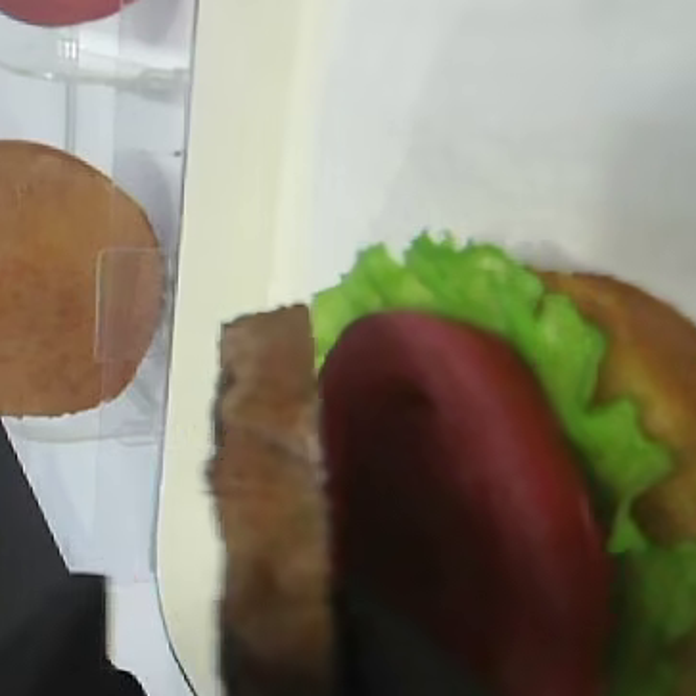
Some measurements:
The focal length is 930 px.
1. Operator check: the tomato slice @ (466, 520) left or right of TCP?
Right
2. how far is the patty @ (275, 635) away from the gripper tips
20 mm
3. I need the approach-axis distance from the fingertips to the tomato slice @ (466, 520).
16 mm
